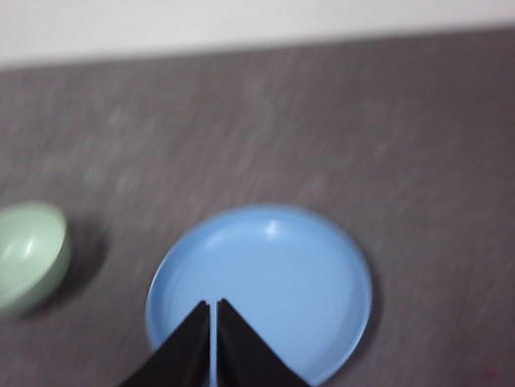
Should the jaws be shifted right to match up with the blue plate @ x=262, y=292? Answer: yes
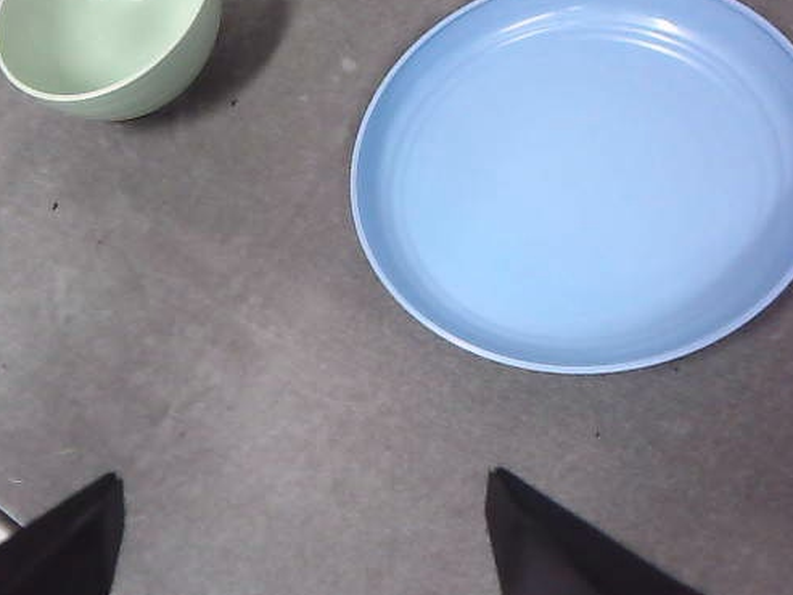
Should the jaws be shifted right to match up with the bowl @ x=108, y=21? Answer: no
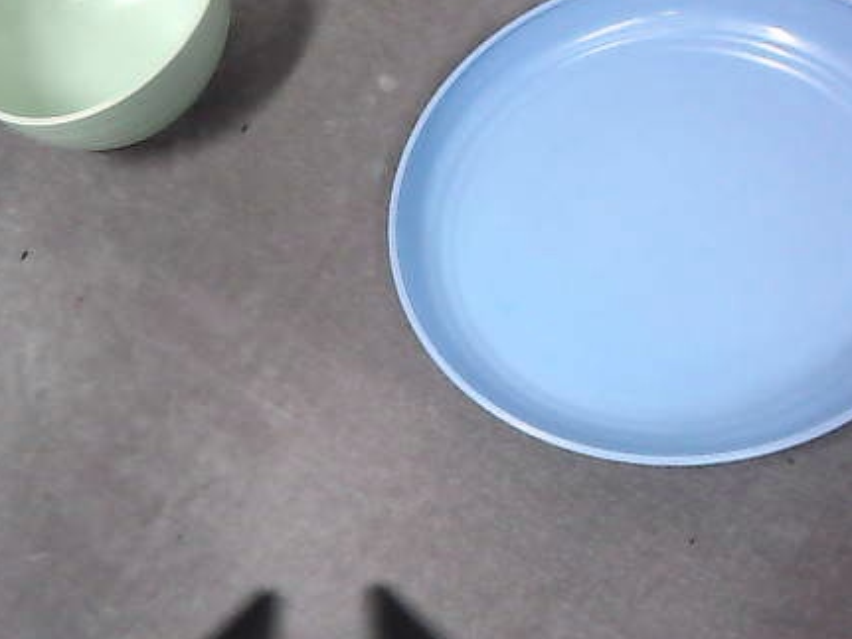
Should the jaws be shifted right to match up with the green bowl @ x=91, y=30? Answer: no
